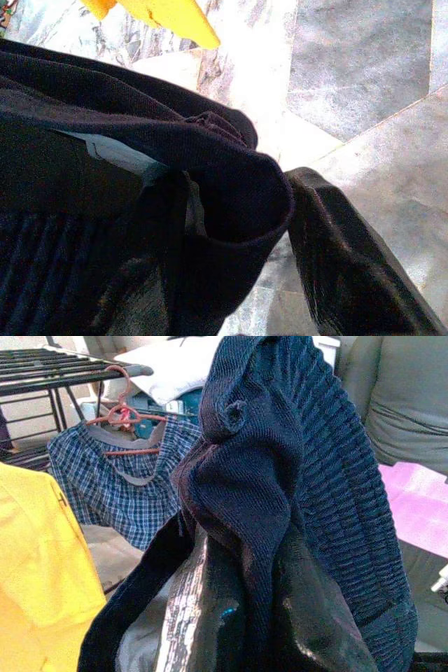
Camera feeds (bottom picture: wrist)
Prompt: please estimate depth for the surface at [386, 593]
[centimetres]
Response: 14.6 centimeters

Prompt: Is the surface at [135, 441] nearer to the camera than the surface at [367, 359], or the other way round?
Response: The surface at [135, 441]

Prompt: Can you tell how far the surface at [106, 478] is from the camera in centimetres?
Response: 68.8 centimeters

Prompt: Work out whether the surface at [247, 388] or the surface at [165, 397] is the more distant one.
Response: The surface at [165, 397]

